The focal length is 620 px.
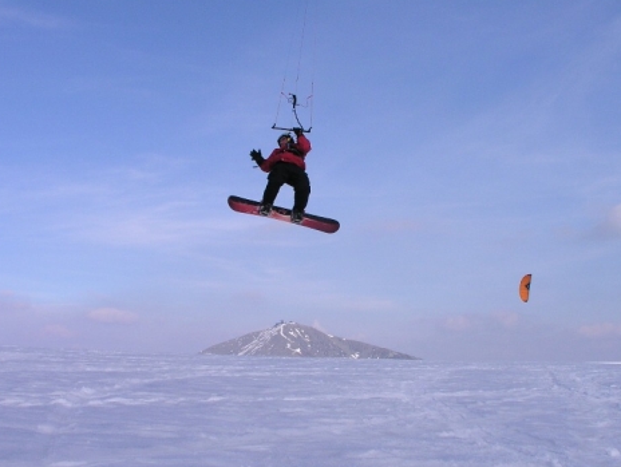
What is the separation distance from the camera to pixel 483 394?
927cm

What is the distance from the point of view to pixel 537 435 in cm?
583

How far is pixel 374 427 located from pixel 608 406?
3.93 metres

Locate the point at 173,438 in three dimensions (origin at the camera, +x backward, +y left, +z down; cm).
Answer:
(-537, 119, 178)

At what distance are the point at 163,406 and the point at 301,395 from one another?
2.04 m

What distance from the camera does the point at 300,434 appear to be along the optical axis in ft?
18.4

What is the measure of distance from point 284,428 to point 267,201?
21.9 feet

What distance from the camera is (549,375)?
13.6m

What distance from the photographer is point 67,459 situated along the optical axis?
450 cm

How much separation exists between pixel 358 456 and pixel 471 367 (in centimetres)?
1232

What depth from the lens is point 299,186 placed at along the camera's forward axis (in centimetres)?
1178

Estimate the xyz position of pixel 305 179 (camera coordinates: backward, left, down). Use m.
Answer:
(-11.80, 0.09, -1.00)

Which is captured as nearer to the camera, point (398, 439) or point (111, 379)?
point (398, 439)

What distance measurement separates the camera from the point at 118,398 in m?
7.96

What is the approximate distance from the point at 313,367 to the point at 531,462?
10480mm

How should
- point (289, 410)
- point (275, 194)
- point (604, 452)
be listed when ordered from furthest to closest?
point (275, 194), point (289, 410), point (604, 452)

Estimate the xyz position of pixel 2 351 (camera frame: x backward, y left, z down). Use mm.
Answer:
(-16598, 8258, 3152)

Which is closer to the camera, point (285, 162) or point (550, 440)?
point (550, 440)

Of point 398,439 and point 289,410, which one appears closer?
point 398,439

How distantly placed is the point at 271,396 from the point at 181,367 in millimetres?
5596

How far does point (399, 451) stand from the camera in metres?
4.94

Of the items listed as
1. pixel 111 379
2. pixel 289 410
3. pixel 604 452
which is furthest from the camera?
pixel 111 379

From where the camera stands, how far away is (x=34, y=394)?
25.9ft
